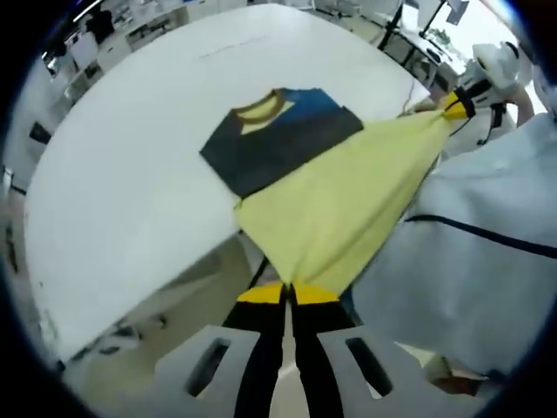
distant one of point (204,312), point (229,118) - point (229,118)
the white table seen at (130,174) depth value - 0.31 m
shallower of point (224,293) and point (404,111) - point (224,293)
